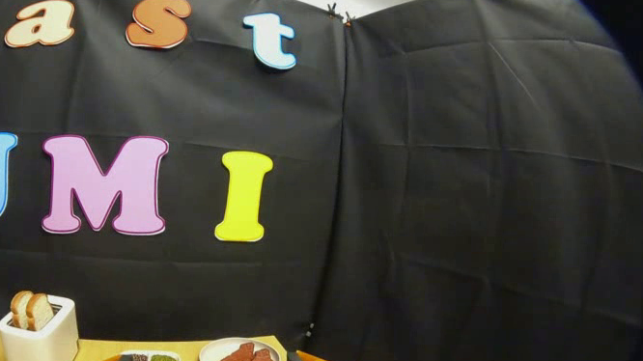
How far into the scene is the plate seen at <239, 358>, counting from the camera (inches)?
That's 23.8 inches.
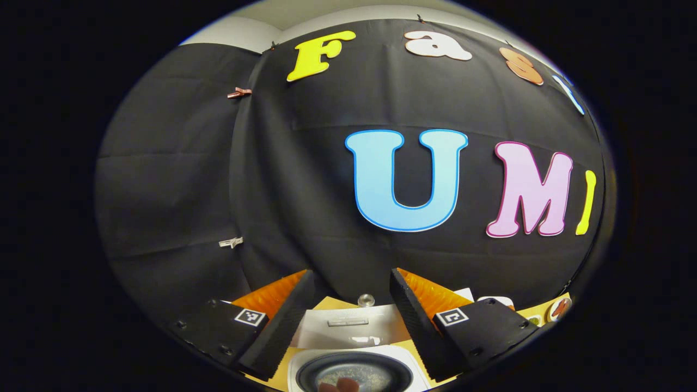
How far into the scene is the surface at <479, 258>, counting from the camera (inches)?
That's 14.8 inches.
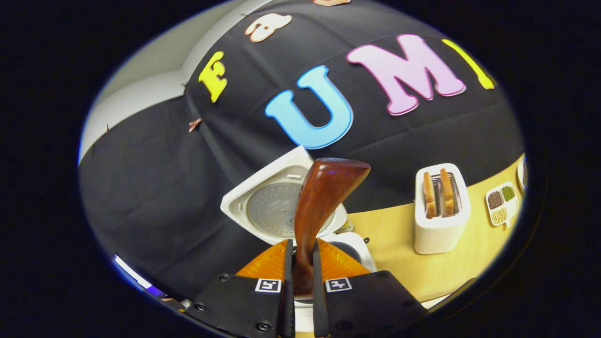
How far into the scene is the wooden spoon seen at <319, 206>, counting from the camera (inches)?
That's 3.7 inches.
